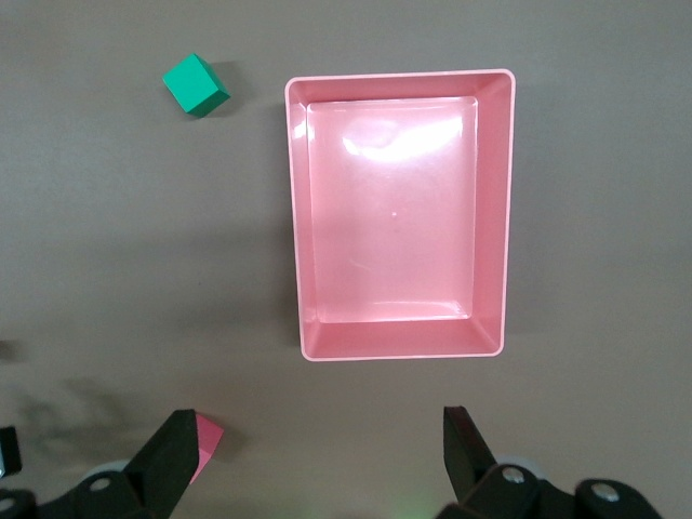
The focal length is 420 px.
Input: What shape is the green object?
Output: A cube
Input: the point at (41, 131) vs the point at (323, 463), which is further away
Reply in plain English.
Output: Of the pair the point at (41, 131) and the point at (323, 463), the one farther out is the point at (323, 463).
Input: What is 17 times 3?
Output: 51
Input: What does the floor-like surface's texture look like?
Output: It looks smooth and plain grey, with soft shadows across it.
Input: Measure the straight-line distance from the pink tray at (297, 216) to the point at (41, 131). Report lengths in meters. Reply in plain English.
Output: Between the pink tray at (297, 216) and the point at (41, 131), the distance is 0.371 meters.
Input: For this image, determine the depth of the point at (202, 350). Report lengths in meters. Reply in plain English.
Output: Measured from the camera, the point at (202, 350) is 0.608 meters away.
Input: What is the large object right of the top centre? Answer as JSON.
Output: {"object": "pink tray"}
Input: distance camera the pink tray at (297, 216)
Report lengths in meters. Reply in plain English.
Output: Looking through the camera, the pink tray at (297, 216) is about 0.472 meters away.
